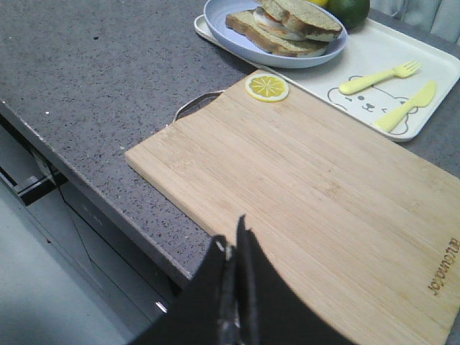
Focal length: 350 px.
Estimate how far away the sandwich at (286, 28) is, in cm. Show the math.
True size ≈ 16.2 cm
Endpoints: (232, 28), (341, 28)
Apparent size = 341 − 232 = 109 px
Depth = focal length × true size ÷ apparent size = 350 × 16.2 ÷ 109 = 52.0 cm
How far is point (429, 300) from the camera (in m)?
0.298
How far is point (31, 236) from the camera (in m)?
1.210
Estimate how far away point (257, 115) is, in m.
0.433
